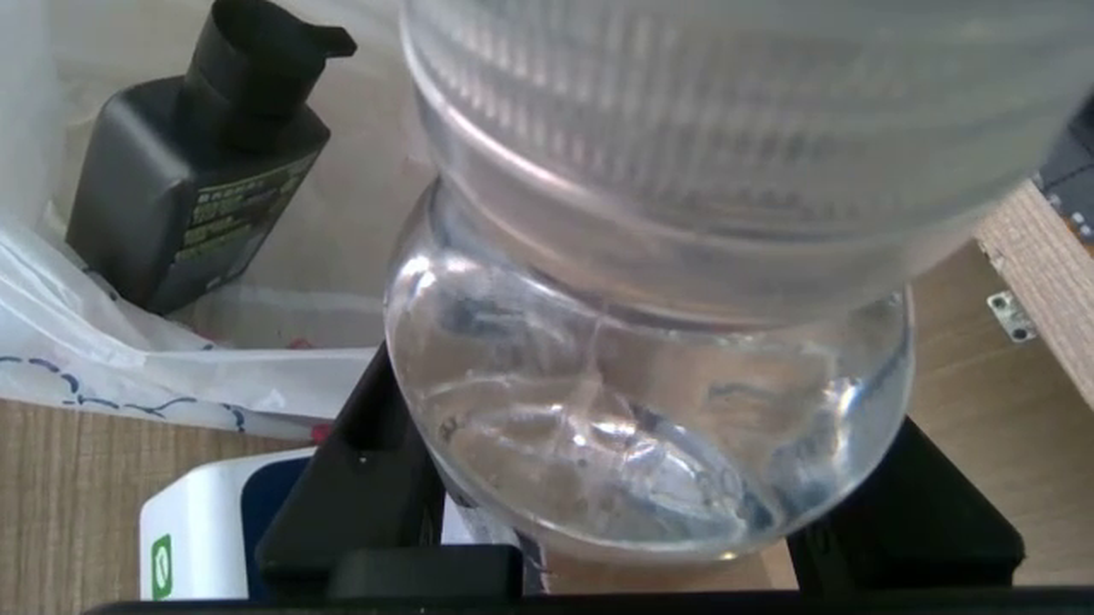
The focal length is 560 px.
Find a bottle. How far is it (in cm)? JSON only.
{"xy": [211, 137], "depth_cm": 16.3}
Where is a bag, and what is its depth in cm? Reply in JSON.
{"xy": [248, 364], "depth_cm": 17.4}
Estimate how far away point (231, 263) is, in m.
0.23
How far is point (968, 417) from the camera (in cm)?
33.2
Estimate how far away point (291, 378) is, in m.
0.18
